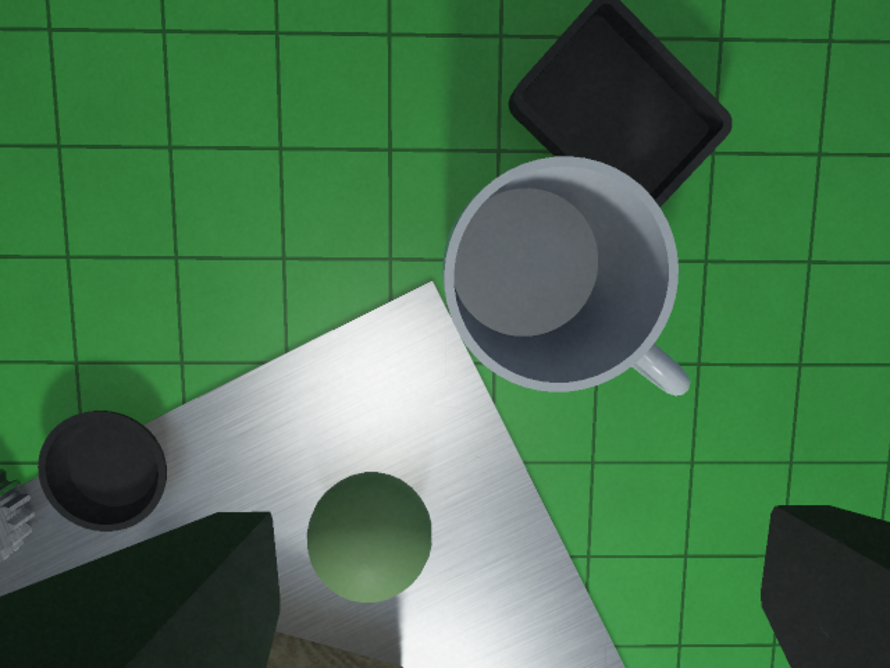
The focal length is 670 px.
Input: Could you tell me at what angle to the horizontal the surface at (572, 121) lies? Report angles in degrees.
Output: 0
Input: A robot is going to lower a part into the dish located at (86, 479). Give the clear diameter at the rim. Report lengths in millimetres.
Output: 51
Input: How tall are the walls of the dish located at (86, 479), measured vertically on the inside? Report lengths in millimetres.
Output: 10
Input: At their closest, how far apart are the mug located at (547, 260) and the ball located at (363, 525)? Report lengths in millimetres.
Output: 73
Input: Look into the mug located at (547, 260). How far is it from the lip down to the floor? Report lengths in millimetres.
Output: 86
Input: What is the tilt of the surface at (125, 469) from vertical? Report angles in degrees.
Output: 90
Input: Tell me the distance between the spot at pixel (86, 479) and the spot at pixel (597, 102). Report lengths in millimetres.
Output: 294
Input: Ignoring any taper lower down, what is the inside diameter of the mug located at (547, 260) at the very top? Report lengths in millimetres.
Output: 71
